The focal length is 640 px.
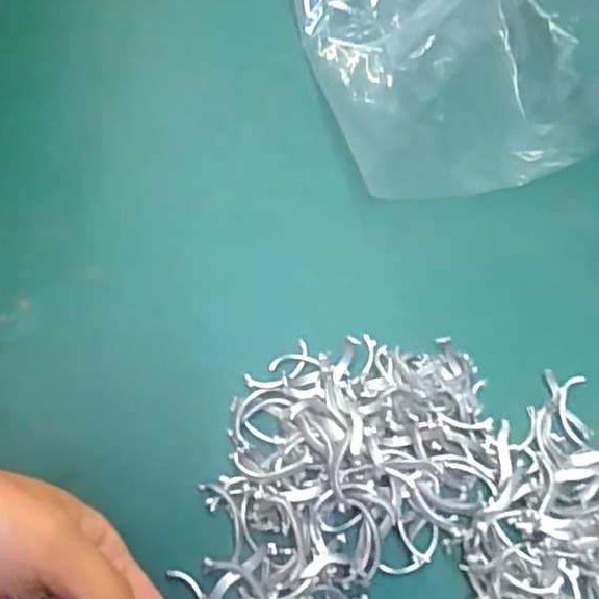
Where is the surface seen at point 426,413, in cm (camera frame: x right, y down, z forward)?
(5.3, 4.7, 31.2)

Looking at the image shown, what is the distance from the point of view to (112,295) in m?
0.329

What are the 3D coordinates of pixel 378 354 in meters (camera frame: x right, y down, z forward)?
(0.034, 0.022, 0.328)

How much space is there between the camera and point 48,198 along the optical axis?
1.119 feet

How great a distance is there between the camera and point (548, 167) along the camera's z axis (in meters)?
0.373

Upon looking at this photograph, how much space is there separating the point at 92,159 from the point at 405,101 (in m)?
0.192

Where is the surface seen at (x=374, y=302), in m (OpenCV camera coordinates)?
(0.036, -0.002, 0.352)

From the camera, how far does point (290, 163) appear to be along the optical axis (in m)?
0.368

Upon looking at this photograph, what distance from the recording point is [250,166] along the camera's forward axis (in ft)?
1.201

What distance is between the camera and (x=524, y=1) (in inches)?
15.89

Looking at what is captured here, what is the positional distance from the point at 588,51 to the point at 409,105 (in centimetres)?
9.9

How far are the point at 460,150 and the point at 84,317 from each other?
0.237m

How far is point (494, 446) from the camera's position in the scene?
0.314 metres

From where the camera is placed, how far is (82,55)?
1.305 feet

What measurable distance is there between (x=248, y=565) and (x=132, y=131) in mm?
239

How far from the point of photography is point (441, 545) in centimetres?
30.3

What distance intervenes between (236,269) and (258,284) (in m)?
0.014
